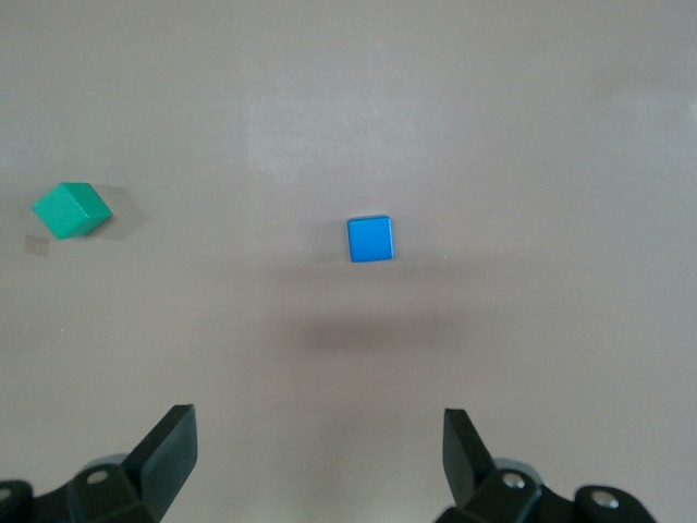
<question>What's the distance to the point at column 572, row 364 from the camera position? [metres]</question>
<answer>0.569 metres.</answer>
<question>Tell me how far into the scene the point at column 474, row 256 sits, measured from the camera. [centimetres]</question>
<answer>54.3 centimetres.</answer>
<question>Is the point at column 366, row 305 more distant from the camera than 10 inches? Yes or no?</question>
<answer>Yes.</answer>
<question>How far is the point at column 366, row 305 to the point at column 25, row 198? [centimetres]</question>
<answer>45.4 centimetres.</answer>
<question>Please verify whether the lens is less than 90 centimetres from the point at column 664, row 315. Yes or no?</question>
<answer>Yes.</answer>
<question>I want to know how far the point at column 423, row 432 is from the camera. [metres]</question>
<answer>0.587 metres.</answer>
